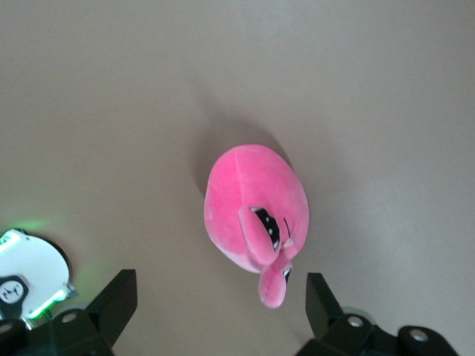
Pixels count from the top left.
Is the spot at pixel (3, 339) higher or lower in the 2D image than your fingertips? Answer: lower
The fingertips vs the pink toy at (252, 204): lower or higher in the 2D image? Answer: lower
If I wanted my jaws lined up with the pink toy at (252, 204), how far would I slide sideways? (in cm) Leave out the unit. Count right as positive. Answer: 2.5
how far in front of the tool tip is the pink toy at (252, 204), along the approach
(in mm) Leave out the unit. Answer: 175
